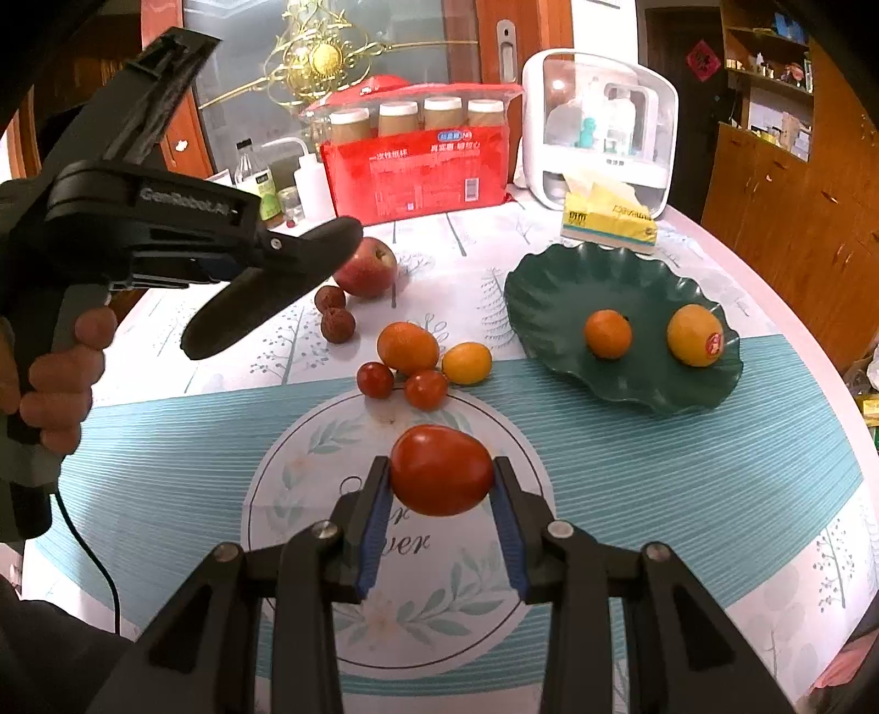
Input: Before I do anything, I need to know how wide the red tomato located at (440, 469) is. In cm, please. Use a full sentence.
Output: The breadth of the red tomato located at (440, 469) is about 4 centimetres.
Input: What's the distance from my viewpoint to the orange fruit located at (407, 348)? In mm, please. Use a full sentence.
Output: The camera is separated from the orange fruit located at (407, 348) by 232 millimetres.
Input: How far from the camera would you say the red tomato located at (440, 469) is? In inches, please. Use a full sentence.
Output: The camera is separated from the red tomato located at (440, 469) by 4 inches.
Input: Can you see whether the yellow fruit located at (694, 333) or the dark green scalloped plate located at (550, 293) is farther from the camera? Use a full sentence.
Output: Comparing the dark green scalloped plate located at (550, 293) and the yellow fruit located at (694, 333), the more distant object is the dark green scalloped plate.
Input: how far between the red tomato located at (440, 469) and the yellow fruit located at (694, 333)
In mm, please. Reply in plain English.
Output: Straight-line distance, the red tomato located at (440, 469) to the yellow fruit located at (694, 333): 241 millimetres.
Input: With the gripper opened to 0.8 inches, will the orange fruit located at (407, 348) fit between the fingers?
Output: no
